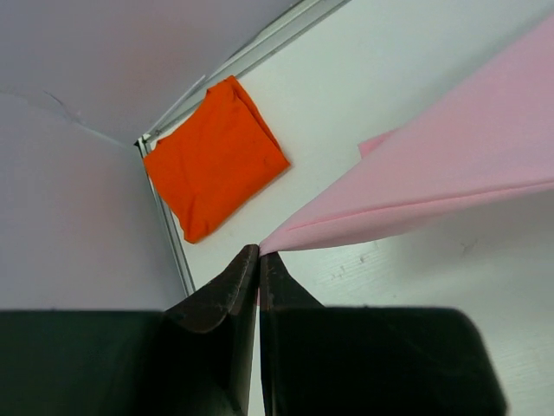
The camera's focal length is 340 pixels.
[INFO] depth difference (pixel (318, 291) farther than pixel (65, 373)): 0.46 m
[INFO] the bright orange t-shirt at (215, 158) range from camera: 0.57 m
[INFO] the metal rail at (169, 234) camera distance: 0.64 m
